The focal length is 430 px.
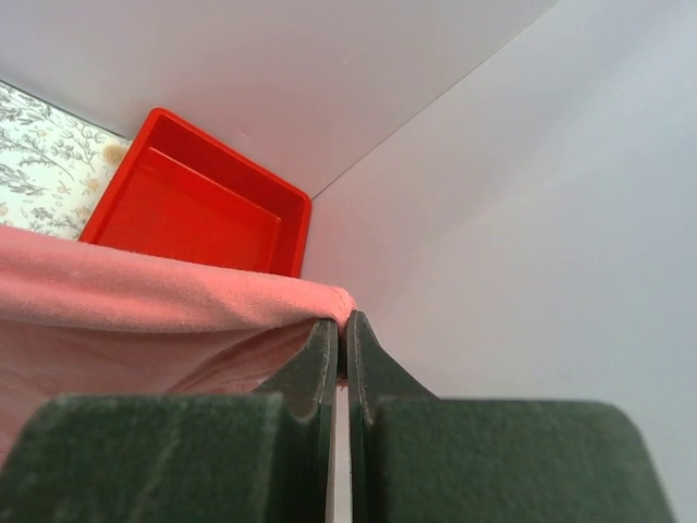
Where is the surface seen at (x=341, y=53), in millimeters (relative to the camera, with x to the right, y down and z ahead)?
(-10, -274, 549)

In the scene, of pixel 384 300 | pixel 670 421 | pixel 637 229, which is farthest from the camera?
pixel 384 300

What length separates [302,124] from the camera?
649 millimetres

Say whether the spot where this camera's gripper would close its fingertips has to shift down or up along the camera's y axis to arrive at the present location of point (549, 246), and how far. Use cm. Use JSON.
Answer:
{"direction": "up", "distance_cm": 3.5}

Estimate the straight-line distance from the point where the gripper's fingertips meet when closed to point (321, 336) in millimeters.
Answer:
33

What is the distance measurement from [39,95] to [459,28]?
0.586m

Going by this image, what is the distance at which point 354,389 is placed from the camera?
0.084 metres

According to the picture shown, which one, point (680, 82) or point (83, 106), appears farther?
point (83, 106)

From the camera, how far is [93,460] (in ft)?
0.102

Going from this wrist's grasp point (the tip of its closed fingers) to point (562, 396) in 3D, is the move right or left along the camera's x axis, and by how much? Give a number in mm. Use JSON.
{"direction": "right", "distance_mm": 153}

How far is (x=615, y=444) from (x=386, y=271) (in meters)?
0.490

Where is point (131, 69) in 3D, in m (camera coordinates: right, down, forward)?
(-0.299, -0.271, 0.581)

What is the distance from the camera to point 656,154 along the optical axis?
0.316m

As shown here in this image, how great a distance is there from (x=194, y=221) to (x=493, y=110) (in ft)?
1.544

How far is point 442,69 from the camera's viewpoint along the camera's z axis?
0.556m

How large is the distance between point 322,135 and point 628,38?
16.09 inches

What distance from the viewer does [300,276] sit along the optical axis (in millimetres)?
692

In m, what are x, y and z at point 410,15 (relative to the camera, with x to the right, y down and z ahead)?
(0.073, -0.297, 0.503)

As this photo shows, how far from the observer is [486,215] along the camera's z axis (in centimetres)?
42.9

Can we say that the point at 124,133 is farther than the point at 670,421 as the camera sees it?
Yes

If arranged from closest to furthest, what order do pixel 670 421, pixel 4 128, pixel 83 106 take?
1. pixel 670 421
2. pixel 4 128
3. pixel 83 106

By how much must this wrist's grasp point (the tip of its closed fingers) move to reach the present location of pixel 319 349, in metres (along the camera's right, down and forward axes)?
(-0.006, 0.001, -0.043)

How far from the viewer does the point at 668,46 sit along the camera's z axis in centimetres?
34.4

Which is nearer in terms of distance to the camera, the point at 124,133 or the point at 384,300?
the point at 384,300

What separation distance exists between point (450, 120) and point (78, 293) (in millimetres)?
502

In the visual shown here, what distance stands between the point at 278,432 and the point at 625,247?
0.342 m

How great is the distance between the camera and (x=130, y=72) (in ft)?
1.923
